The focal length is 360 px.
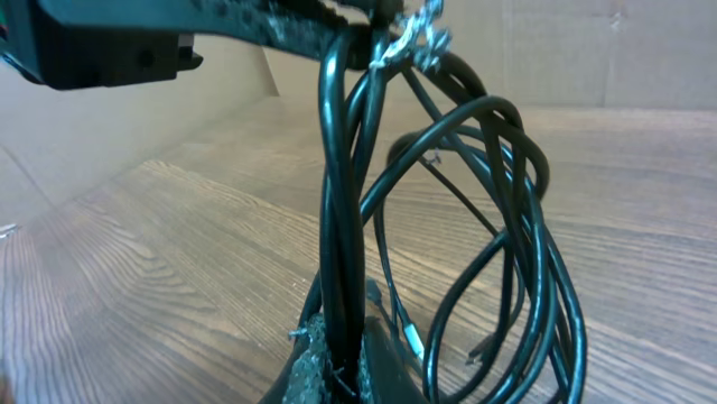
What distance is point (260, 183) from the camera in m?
0.611

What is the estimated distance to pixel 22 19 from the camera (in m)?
0.091

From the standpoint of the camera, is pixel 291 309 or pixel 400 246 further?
pixel 400 246

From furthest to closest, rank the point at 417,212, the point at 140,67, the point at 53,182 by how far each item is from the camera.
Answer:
the point at 53,182, the point at 417,212, the point at 140,67

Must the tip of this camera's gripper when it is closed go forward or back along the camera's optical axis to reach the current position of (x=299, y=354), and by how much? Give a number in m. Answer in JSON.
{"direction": "back", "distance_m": 0.023}

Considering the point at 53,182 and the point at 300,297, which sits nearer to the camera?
the point at 300,297

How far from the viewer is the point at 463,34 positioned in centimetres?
60.6

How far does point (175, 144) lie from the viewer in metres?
0.937

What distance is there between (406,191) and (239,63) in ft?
2.493

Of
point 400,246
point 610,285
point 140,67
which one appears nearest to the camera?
point 140,67

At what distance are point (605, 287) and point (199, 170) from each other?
2.294 ft

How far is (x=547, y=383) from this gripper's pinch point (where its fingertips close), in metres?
0.216

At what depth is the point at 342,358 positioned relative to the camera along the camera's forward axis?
0.080 metres

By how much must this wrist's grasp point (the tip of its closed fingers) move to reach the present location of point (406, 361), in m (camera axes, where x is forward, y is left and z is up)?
(0.189, -0.040, -0.091)

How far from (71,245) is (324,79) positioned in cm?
72.7

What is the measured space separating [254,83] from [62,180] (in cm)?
53.3

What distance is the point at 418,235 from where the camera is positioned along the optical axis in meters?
0.401

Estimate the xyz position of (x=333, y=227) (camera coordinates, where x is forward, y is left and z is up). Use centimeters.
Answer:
(7.8, 0.5, -0.6)

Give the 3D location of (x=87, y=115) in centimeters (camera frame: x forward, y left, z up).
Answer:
(78.7, 58.5, 18.6)

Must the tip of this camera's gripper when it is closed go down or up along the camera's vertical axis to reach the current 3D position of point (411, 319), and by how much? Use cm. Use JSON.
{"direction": "down", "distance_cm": 6.8}

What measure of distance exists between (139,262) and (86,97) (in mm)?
493

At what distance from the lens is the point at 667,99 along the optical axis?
47.2 cm

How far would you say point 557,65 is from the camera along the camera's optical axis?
0.537 metres

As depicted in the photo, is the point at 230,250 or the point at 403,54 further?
the point at 230,250

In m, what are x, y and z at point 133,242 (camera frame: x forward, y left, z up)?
(0.558, 0.342, -0.066)

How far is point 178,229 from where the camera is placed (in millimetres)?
557
